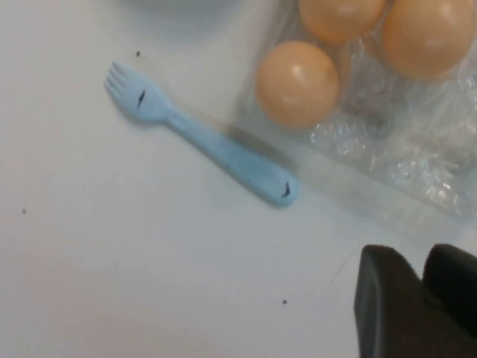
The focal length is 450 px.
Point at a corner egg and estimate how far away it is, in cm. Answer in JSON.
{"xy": [297, 83], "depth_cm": 23.1}
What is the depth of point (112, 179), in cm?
34.1
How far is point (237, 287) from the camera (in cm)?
31.9
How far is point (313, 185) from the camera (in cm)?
28.9
